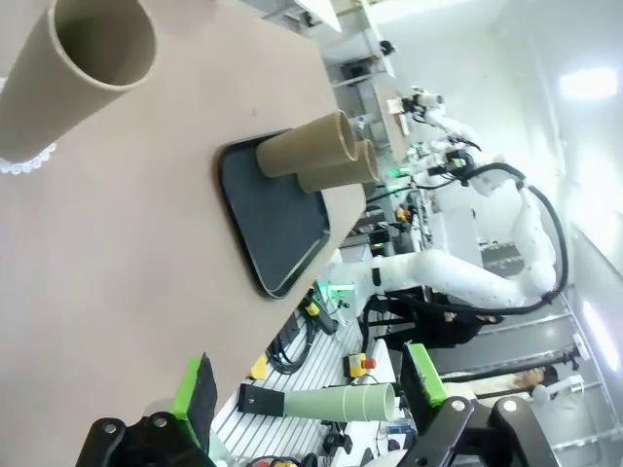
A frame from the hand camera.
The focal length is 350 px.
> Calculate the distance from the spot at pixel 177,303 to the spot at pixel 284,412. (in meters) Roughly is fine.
0.53
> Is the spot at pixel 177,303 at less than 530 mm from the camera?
yes
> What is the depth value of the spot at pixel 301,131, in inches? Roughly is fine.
22
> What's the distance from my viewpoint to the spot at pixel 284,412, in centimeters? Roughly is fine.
77
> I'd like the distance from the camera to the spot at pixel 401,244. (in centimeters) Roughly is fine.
269
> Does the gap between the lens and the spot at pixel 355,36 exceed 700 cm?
no
